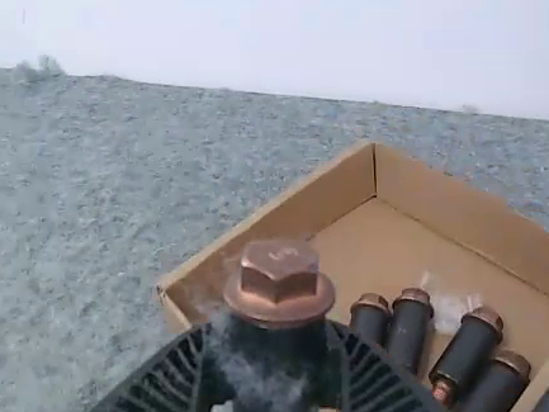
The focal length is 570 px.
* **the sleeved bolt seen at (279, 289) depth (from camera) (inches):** 4.1
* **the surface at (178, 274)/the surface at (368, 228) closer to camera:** surface at (178, 274)
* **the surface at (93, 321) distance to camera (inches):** 12.4
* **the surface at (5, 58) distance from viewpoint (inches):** 20.1
